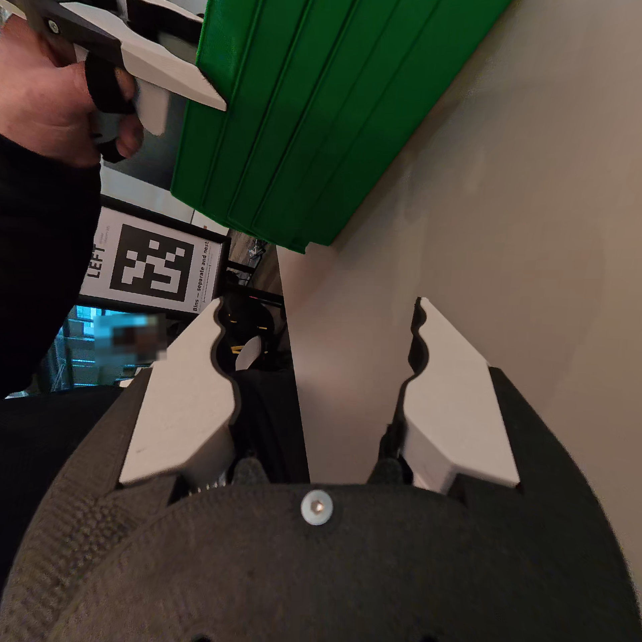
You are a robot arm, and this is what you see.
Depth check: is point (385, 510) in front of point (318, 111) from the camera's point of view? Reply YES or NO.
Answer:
YES
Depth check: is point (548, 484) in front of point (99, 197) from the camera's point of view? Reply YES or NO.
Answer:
YES
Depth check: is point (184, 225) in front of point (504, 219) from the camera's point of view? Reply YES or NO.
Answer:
NO
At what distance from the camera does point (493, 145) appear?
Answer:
18.5 cm
